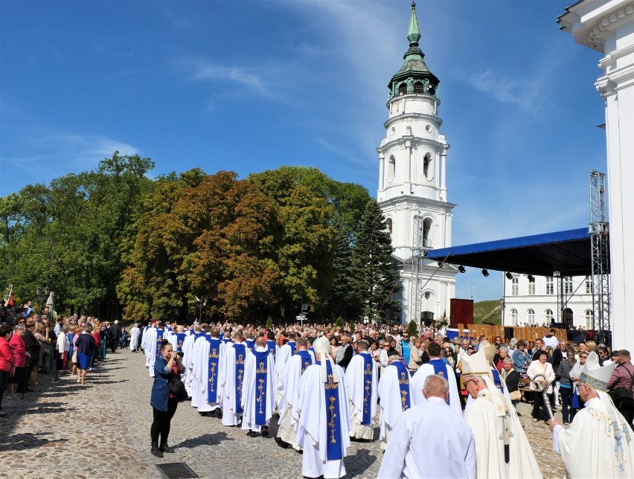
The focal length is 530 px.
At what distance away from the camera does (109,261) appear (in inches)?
1624

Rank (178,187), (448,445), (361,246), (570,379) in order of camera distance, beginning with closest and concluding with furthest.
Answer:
(448,445) → (570,379) → (178,187) → (361,246)

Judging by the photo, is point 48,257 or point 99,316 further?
point 99,316

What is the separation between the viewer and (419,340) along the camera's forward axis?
13.5 meters

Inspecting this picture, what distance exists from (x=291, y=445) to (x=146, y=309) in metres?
26.4

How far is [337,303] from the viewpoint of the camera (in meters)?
46.8

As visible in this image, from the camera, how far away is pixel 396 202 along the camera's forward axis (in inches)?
2080

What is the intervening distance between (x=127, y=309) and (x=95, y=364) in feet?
47.4

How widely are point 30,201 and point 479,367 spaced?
52.0 metres

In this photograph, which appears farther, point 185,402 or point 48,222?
point 48,222

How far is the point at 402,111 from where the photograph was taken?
2167 inches

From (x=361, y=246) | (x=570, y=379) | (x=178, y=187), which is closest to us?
(x=570, y=379)

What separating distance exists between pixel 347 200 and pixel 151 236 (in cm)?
2654

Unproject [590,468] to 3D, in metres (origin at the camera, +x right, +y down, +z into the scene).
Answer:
(2.23, 1.86, 4.30)

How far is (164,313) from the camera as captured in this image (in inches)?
1294

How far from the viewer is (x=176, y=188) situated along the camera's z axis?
121 feet

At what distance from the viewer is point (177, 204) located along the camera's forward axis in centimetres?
3206

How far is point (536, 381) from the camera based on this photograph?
11734mm

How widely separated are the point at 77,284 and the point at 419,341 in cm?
3416

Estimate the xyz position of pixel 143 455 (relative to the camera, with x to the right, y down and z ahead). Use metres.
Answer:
(-2.54, 3.17, 7.76)

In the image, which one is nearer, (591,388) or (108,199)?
(591,388)

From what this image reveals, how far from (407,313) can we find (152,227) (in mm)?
26623

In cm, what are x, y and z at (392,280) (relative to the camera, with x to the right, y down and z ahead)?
(693, 372, 4847)
